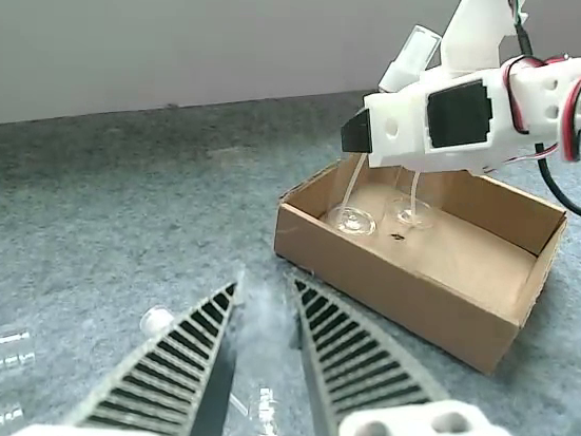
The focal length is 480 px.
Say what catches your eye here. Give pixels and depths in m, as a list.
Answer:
- cardboard box [389, 299]: 0.283 m

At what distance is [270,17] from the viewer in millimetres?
481

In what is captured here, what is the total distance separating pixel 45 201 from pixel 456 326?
28.1 cm

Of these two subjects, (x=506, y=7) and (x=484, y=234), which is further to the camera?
(x=484, y=234)

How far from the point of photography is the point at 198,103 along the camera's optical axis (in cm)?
49.6

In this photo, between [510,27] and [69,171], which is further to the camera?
[69,171]

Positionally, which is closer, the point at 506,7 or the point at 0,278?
the point at 506,7

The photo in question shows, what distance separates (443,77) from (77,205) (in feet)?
0.831

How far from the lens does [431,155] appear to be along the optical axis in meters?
0.222

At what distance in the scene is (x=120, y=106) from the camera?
0.454 m

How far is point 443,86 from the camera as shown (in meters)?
0.212

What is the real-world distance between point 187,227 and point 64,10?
214 mm

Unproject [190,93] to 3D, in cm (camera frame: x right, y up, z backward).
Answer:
(-10.3, 12.7, -48.4)

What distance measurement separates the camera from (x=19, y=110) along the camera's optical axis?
409mm

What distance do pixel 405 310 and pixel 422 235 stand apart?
0.101 meters

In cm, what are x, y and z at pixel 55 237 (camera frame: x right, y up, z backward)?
(-15.3, -1.2, -30.5)

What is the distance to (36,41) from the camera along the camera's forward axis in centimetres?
38.6

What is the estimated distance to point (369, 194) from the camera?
1.320 feet
